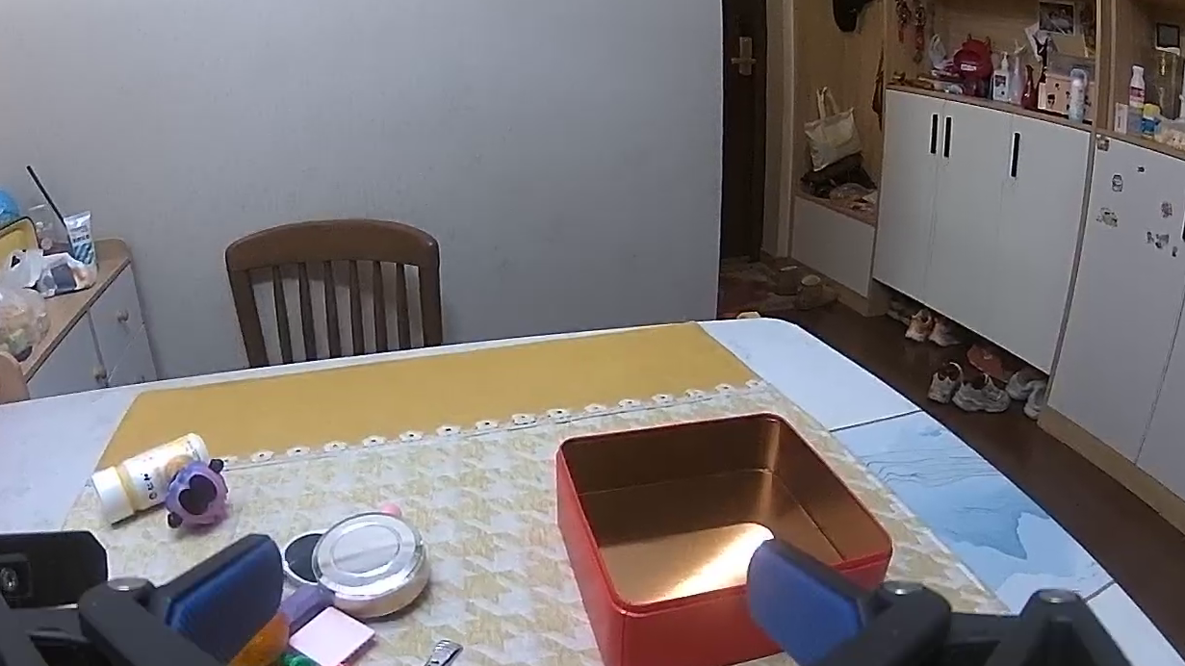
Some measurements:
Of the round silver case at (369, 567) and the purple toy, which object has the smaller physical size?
purple toy
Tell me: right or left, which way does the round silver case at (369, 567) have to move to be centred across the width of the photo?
right
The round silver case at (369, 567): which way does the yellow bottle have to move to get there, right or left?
right
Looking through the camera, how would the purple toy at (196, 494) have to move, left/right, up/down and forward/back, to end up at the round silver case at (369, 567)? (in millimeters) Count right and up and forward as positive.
[155, -31, -73]
